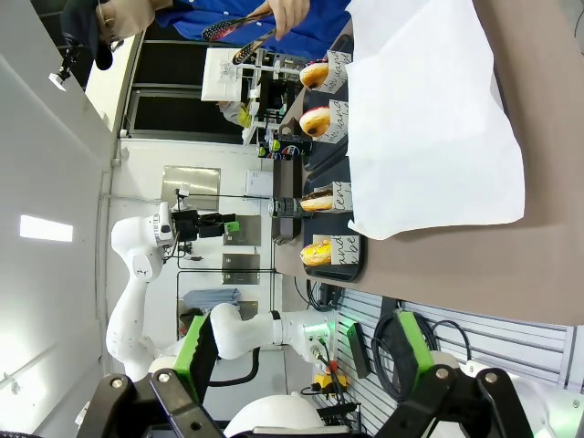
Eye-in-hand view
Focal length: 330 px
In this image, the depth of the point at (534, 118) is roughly 25 cm.
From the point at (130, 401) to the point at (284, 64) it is 293 cm.
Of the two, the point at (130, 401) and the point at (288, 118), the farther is the point at (288, 118).
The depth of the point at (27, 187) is 170 cm.
